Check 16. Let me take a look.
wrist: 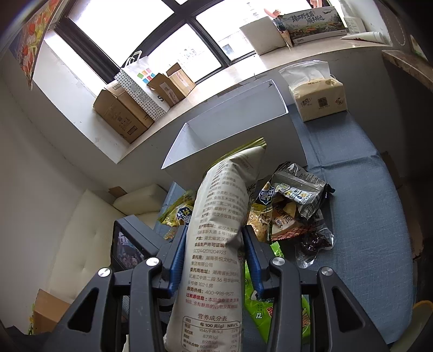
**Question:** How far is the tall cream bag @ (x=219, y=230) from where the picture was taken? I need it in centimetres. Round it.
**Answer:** ~10 cm.

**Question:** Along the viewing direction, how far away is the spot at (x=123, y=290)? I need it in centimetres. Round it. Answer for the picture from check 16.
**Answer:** ~6 cm.

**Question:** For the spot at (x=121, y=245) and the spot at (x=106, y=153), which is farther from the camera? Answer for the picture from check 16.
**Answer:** The spot at (x=106, y=153).

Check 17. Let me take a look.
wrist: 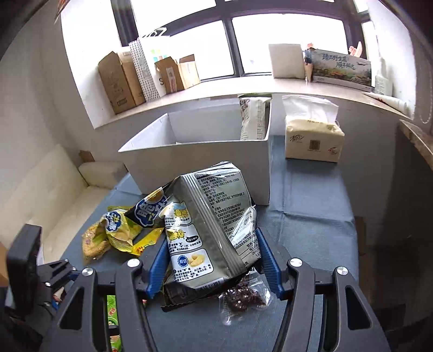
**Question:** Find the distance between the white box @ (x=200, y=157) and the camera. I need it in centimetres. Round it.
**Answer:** ~24 cm.

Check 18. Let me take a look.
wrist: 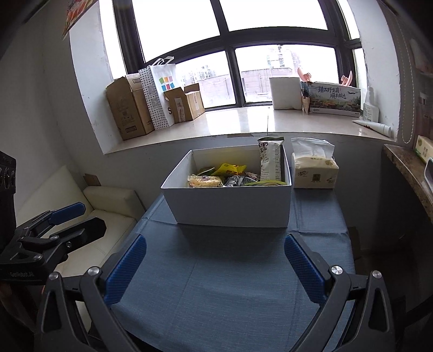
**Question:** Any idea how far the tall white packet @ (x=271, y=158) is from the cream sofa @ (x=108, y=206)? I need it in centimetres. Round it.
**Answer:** ~109 cm.

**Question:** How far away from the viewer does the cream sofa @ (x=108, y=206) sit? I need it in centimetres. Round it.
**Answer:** ~100 cm.

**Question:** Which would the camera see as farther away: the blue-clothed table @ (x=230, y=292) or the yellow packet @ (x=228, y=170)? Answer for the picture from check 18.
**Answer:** The yellow packet.

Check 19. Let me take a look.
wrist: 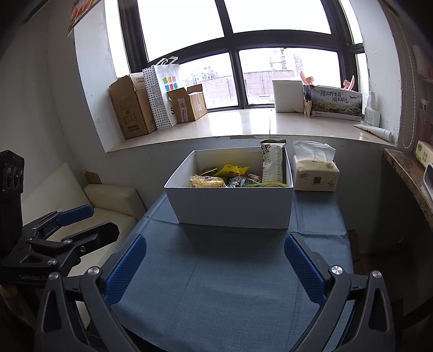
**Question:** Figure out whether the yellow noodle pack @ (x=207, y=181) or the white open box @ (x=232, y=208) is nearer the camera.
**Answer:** The white open box.

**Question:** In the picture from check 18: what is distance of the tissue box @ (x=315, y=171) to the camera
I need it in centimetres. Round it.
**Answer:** ~39 cm.

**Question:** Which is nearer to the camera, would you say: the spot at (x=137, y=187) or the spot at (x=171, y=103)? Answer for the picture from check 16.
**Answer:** The spot at (x=171, y=103).

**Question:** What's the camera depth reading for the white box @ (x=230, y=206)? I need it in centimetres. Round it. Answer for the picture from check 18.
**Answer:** ~35 cm.

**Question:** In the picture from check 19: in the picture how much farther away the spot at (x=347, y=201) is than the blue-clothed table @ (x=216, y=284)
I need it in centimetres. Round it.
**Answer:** ~24 cm.

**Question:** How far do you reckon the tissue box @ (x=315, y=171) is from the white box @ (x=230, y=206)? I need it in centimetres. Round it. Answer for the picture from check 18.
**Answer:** ~26 cm.

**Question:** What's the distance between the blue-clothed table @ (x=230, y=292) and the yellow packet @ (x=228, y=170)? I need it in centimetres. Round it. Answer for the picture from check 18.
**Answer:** ~30 cm.

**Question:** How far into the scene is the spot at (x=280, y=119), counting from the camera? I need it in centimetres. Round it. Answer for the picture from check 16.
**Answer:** ~22 cm.

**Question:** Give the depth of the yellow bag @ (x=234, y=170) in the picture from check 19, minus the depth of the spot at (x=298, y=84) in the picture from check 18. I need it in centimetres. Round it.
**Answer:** -19 cm.

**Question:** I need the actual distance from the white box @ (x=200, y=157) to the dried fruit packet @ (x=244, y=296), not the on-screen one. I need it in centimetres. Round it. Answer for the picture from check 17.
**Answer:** ~20 cm.

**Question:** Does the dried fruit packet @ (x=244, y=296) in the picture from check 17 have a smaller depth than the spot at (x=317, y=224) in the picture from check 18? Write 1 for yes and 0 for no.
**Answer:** 1

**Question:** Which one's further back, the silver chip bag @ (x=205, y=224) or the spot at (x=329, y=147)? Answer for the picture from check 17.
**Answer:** The spot at (x=329, y=147).

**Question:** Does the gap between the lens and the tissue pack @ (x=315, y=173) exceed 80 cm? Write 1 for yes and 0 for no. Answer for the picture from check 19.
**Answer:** 0

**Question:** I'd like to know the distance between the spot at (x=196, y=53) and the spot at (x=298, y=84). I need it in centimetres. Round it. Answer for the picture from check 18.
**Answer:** ~67 cm.

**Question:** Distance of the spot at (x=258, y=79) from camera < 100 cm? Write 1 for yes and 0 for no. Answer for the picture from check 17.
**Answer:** 1

